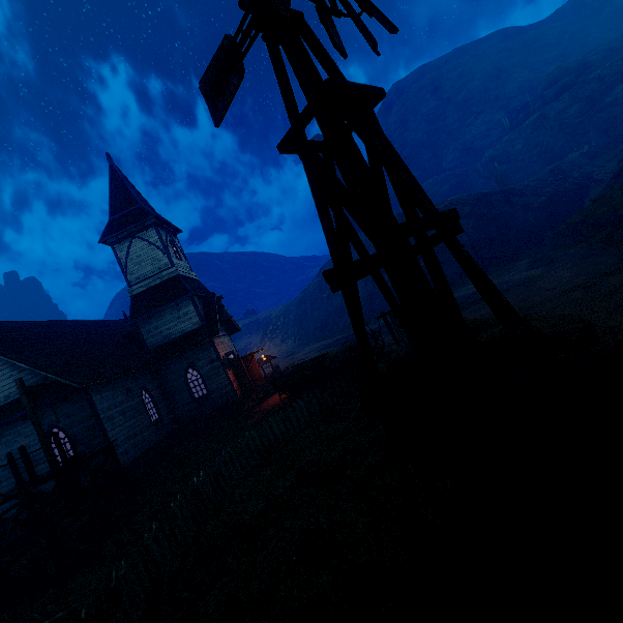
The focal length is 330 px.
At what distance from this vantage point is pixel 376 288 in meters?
46.1

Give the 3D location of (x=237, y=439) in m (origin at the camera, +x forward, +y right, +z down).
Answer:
(14.59, -3.26, 5.59)

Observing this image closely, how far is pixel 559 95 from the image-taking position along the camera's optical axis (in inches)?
2293

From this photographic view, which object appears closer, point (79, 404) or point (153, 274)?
point (79, 404)

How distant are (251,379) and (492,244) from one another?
3023 centimetres

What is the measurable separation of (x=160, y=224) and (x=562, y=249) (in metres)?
28.2

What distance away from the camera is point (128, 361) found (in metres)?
18.4

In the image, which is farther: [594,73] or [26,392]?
[594,73]

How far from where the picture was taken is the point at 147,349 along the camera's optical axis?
67.1 ft

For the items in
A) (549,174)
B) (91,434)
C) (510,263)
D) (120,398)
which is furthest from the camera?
(549,174)

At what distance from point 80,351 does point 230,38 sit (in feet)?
59.0

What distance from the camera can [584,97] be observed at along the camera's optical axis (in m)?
52.3

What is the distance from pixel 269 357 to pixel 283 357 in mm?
20180

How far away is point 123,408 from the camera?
16194mm

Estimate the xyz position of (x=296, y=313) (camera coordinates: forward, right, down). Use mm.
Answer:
(68293, -3154, 289)

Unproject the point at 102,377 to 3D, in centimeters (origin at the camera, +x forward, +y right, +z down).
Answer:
(1506, -955, 300)

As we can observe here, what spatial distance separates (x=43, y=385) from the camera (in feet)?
36.2

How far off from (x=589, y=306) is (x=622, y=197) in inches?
723

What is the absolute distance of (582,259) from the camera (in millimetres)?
18896

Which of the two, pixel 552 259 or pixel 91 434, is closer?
pixel 91 434

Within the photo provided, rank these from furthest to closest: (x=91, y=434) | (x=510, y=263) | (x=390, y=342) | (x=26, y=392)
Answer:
1. (x=510, y=263)
2. (x=390, y=342)
3. (x=91, y=434)
4. (x=26, y=392)

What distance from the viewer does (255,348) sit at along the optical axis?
226 ft

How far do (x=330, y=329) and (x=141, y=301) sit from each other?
1422 inches
